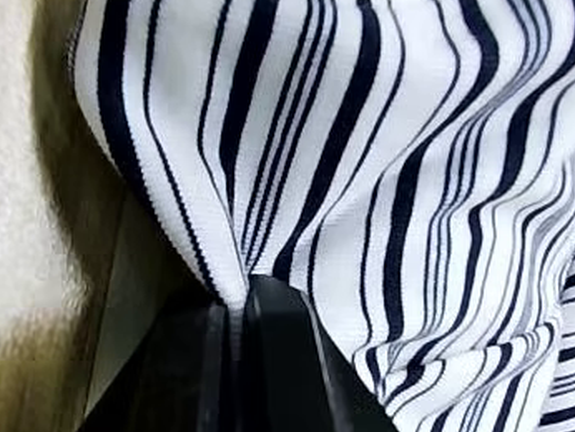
is the camera less than 7.5 cm away from the point at (x=560, y=130)
no
Between the point at (x=103, y=348) and the point at (x=369, y=371), which is nearer the lens?
the point at (x=103, y=348)
How far does the point at (x=258, y=265) lie from the point of view of this shot (cm)? Roughly is fine.
10 cm
